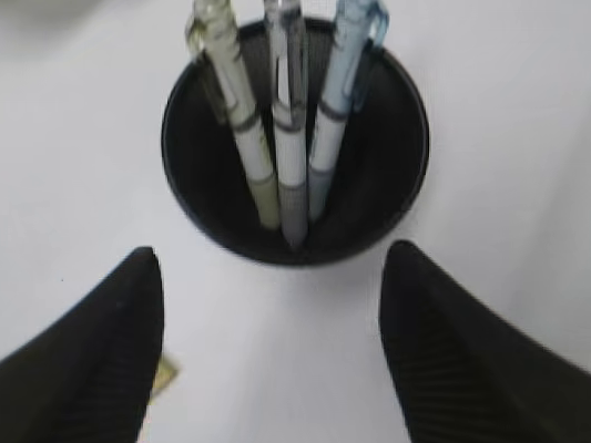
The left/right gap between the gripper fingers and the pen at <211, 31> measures 1.6 centimeters to the left.
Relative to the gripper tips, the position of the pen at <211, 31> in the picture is higher.
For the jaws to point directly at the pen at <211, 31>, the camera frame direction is up.
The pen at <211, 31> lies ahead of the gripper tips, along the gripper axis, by 5.1 centimeters.
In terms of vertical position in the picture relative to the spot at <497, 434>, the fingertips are further up.
